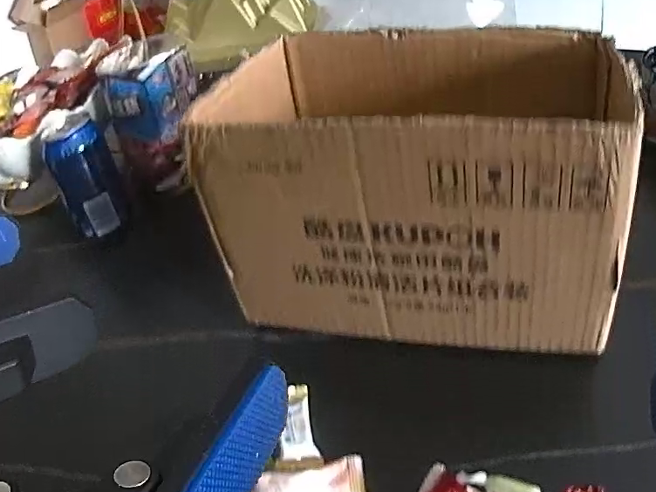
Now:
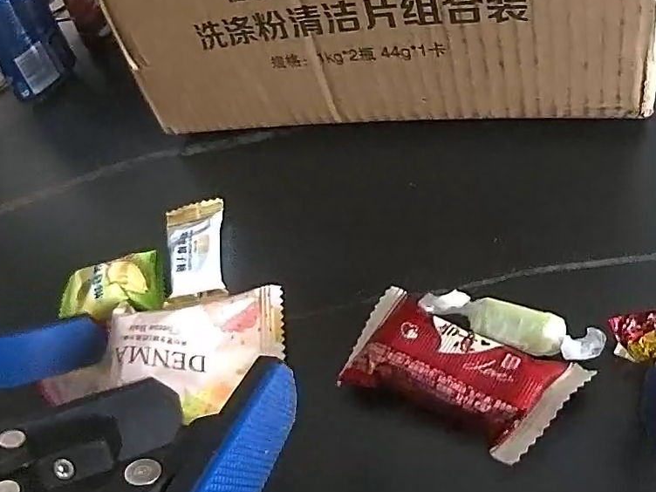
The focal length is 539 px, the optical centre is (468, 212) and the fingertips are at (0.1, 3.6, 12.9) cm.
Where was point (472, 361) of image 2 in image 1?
out of view
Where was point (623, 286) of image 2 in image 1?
[574, 469]
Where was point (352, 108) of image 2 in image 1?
[401, 334]
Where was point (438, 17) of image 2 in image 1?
[470, 293]
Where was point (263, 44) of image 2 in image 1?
[344, 287]
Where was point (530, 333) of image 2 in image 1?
out of view
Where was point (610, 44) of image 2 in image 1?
[580, 316]
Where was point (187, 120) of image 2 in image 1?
[270, 318]
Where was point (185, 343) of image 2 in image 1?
out of view
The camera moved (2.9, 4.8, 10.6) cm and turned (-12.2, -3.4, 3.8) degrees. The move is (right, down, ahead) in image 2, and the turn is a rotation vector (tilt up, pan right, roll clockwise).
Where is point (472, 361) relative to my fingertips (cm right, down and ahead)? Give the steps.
Same point in image 1: out of view, so can't triangulate
Depth by eye ≈ 13.2 cm
Right of the camera ≈ 0.1 cm
Down from the camera ≈ 3.8 cm
From the fingertips = (right, down, depth) - fingertips = (0.1, 3.8, 13.2) - (0.1, 3.6, 12.9) = (0.0, 0.2, 0.3) cm
Between the fingers? yes
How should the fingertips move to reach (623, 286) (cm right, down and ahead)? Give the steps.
Same point in image 1: (574, 469)
Lens distortion: too large to triangulate
Depth by eye ≈ 16.2 cm
Right of the camera ≈ 4.8 cm
Down from the camera ≈ 2.3 cm
From the fingertips = (right, down, depth) - fingertips = (4.8, 2.3, 16.2) - (0.1, 3.6, 12.9) = (4.7, -1.3, 3.3) cm
Between the fingers? no
